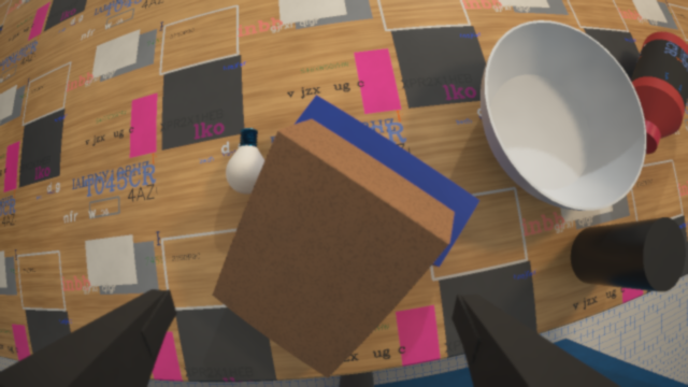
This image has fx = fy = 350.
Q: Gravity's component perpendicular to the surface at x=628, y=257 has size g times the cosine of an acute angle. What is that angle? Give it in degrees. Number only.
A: 90
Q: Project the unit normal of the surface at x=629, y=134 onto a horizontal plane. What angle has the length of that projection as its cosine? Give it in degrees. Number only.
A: 15
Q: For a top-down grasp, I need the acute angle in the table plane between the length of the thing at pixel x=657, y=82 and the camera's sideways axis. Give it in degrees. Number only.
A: 51
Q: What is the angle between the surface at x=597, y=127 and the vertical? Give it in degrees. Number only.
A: 33
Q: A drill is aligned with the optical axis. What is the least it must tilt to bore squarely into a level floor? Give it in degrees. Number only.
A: 9
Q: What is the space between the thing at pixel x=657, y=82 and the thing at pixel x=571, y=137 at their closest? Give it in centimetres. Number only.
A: 1.2
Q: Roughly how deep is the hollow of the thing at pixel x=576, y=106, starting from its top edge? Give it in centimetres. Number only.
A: 5.2
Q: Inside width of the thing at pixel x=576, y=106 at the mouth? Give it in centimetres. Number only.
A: 14.4
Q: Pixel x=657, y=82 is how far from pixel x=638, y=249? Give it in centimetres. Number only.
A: 16.5
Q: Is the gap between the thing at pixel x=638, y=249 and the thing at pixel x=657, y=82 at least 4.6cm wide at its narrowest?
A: yep
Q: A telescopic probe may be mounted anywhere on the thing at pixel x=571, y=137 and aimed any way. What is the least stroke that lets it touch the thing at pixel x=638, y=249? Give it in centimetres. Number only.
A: 1.8
